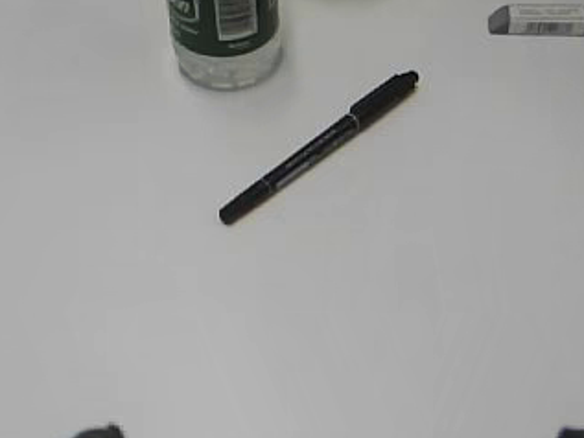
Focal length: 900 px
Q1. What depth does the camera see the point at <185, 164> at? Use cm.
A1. Its depth is about 46.9 centimeters.

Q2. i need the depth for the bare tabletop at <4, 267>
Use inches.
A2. It's about 17.0 inches away.

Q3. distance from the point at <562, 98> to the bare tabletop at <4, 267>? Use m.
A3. Around 0.303 meters.

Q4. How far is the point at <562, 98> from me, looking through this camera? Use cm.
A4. I'd estimate 49.5 centimeters.

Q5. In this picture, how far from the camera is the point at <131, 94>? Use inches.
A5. Maybe 19.7 inches.

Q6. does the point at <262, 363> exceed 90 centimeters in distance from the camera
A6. No.

